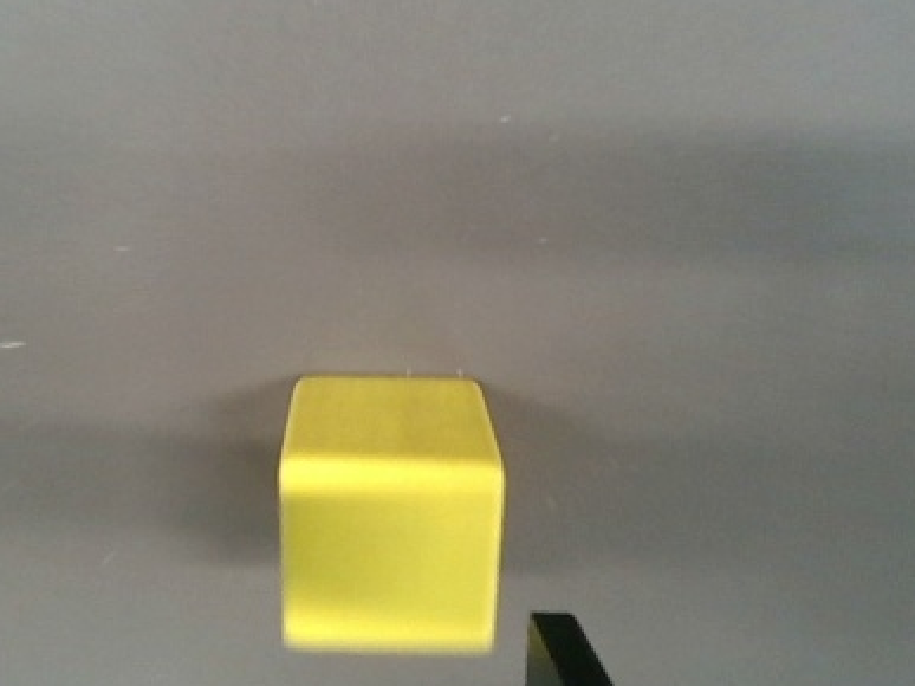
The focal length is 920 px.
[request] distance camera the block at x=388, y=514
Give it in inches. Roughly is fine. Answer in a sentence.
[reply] In this image, the depth of the block at x=388, y=514 is roughly 8 in.
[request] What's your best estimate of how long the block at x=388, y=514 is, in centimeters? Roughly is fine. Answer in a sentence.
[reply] The overall length of the block at x=388, y=514 works out to 7 cm.
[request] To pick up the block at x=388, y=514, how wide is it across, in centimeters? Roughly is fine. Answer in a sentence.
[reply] To grasp the block at x=388, y=514, the gripper must open about 5 cm.
